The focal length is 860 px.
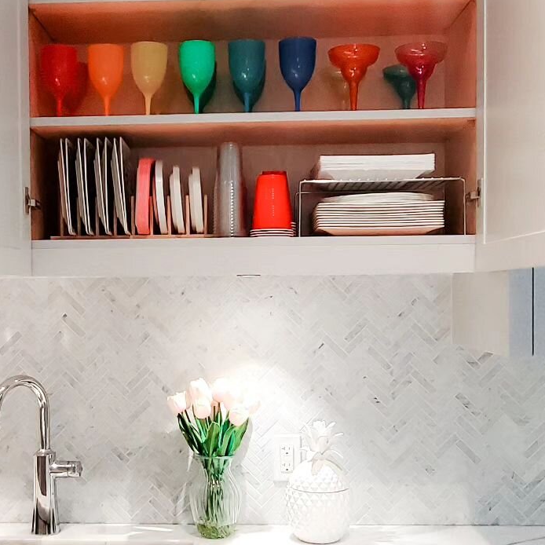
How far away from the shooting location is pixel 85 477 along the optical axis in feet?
6.22

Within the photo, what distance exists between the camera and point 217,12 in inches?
66.1

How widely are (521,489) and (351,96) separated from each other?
3.03 feet

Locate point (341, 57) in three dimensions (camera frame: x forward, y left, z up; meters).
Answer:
(1.70, -0.13, 0.43)

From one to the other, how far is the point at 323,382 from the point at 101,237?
602mm

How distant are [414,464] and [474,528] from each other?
0.18 metres

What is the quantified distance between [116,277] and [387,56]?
76 centimetres

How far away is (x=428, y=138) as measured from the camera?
1864mm

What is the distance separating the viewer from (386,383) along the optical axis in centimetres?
192

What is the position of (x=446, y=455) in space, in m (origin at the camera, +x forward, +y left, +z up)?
(1.93, -0.38, -0.40)

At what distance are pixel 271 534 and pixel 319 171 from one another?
0.78 metres

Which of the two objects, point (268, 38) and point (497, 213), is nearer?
point (497, 213)

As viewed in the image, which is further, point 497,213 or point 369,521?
point 369,521

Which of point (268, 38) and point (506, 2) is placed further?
point (268, 38)

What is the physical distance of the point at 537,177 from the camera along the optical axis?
1.28 meters

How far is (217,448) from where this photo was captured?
5.78 ft

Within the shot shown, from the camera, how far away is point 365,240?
5.42 feet

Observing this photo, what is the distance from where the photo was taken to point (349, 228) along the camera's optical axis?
166cm

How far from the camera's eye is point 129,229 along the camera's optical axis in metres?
1.69

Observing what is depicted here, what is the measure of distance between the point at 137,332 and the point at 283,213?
46 cm

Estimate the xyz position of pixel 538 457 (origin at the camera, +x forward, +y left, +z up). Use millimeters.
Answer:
(1927, -571, -398)
